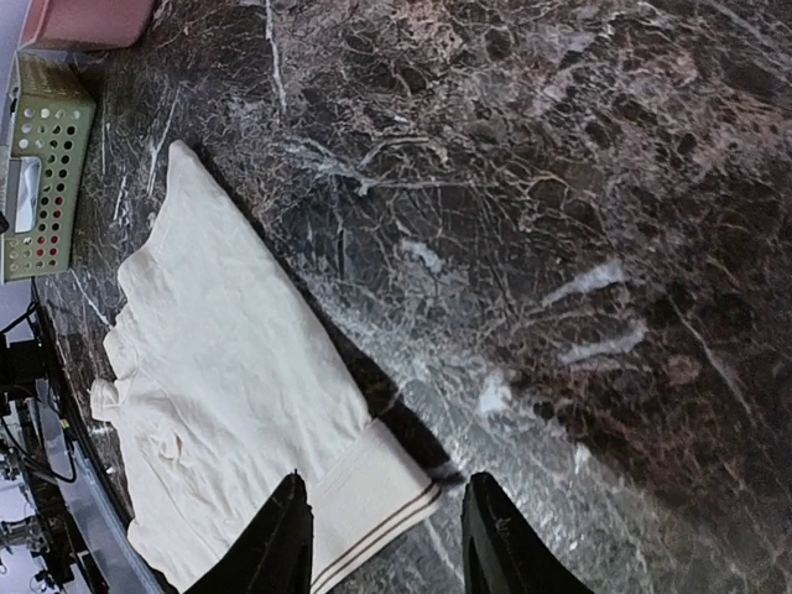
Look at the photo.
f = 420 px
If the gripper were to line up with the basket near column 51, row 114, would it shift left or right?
left
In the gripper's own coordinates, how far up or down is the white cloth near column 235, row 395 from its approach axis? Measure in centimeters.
down 3.4 cm
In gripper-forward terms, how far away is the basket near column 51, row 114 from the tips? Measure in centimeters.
25.6 cm
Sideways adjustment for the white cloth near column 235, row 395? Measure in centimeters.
left 7.0 cm
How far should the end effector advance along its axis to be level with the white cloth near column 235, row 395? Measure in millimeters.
85 mm
